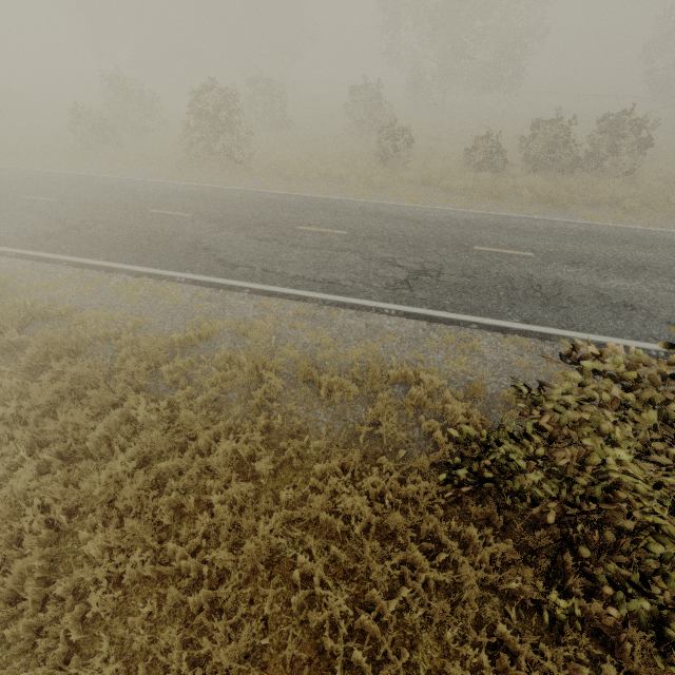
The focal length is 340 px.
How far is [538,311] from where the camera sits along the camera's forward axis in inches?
325

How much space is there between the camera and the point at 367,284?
358 inches

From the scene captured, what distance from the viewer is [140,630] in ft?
12.8

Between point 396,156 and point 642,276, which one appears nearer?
point 642,276

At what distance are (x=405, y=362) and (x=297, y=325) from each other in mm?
2636

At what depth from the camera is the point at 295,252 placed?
33.9ft

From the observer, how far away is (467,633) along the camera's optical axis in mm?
4043

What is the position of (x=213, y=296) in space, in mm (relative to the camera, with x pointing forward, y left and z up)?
(8906, 3270, 1072)

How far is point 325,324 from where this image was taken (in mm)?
8125

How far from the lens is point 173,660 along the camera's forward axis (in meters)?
3.56

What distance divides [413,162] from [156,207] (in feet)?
43.6

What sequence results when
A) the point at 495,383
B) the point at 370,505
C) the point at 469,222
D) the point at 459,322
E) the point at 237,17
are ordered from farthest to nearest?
1. the point at 237,17
2. the point at 469,222
3. the point at 459,322
4. the point at 495,383
5. the point at 370,505

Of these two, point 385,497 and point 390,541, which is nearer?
point 390,541

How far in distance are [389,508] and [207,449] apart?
10.4ft

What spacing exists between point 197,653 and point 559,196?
17.6 metres

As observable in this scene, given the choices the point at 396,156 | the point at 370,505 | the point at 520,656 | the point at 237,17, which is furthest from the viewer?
the point at 237,17

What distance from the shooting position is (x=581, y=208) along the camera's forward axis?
556 inches

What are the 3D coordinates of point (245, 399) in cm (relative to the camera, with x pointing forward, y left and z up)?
(645, 176, -118)

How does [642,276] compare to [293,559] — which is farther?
[642,276]

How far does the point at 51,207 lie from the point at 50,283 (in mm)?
5906

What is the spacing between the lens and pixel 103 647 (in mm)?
3652

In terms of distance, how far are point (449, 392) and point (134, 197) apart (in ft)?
47.3

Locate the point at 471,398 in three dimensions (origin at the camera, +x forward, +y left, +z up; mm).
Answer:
(6477, -2581, -1164)
